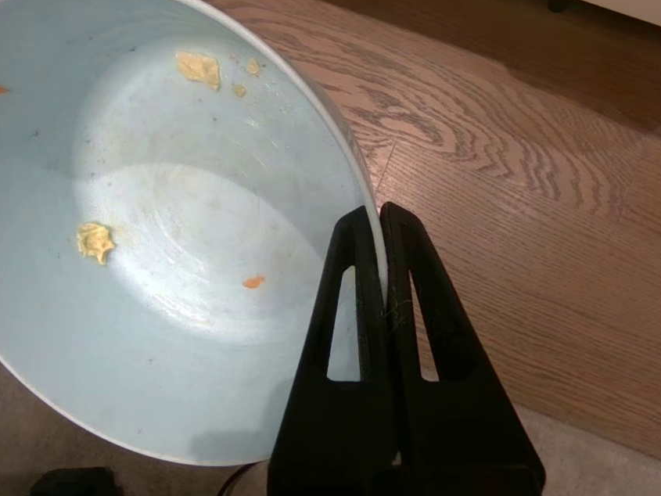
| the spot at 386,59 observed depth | 70.6 cm |
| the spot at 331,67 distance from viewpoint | 71.0 cm |
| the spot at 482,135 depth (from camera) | 68.5 cm |
